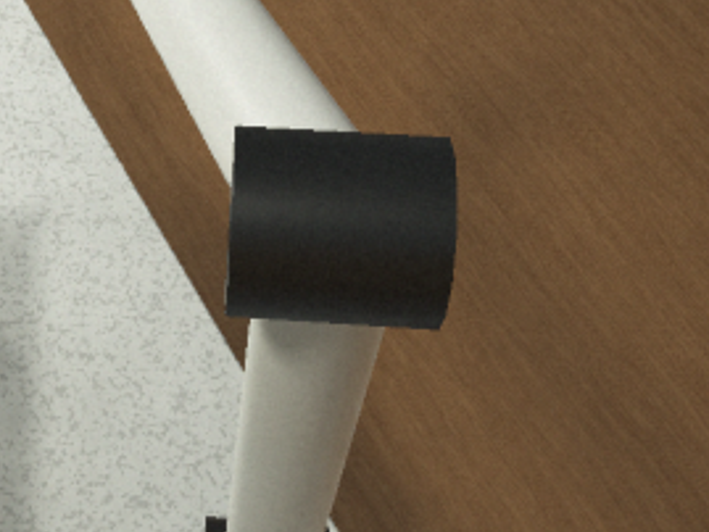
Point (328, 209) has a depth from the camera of 49 centimetres.
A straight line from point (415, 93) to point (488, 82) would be 12 centimetres long.
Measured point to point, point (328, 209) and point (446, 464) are 159 centimetres apart.
